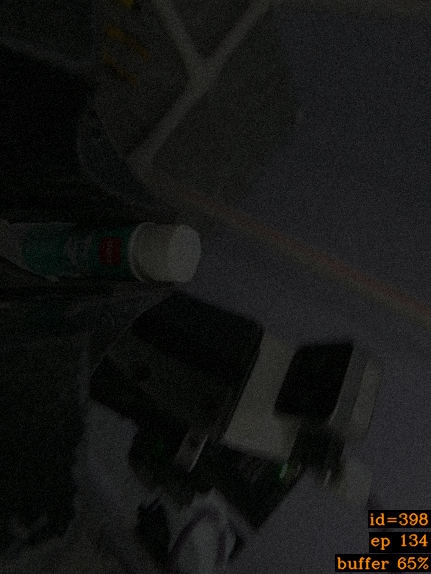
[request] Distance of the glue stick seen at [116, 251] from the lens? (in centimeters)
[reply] 8.9 centimetres
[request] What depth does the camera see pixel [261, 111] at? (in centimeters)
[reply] 82.0 centimetres
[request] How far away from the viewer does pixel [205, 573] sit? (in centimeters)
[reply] 40.8 centimetres
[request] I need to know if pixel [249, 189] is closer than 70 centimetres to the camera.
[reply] nope
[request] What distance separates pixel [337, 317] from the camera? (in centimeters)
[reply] 78.3 centimetres
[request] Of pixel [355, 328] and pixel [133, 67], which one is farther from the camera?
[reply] pixel [355, 328]
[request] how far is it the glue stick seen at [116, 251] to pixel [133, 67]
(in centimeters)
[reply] 57.2 centimetres
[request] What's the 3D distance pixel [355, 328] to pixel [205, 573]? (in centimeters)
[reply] 50.4 centimetres
